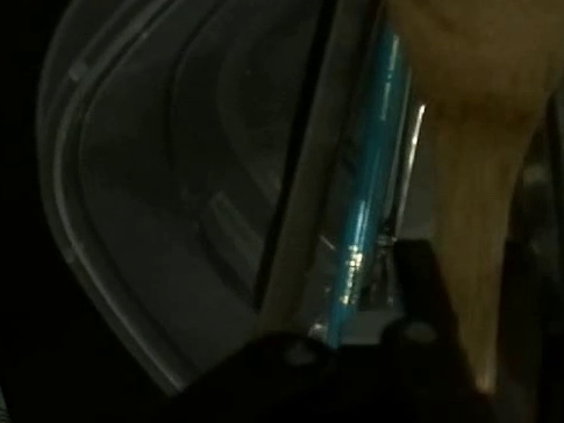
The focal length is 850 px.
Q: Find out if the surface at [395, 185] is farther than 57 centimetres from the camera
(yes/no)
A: No.
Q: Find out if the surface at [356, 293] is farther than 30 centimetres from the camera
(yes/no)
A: No.
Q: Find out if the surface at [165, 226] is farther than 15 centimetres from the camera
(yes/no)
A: Yes.
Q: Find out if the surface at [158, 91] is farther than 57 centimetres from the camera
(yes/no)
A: No.
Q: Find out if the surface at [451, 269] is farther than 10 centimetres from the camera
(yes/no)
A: Yes.
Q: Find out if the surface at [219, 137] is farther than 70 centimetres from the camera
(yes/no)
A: No.
